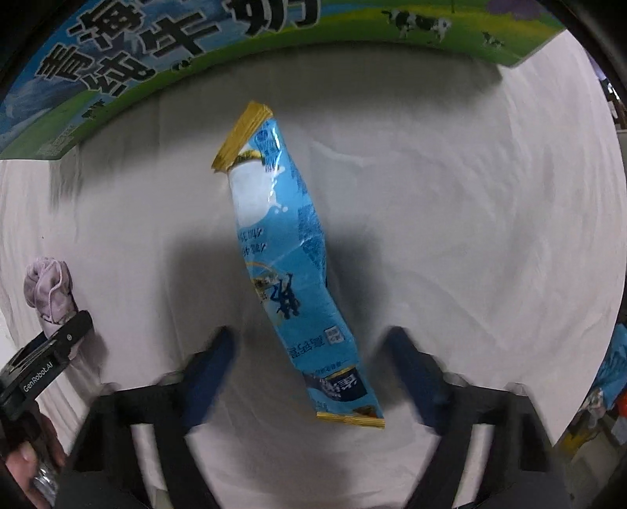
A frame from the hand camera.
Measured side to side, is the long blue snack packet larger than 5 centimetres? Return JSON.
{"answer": false}
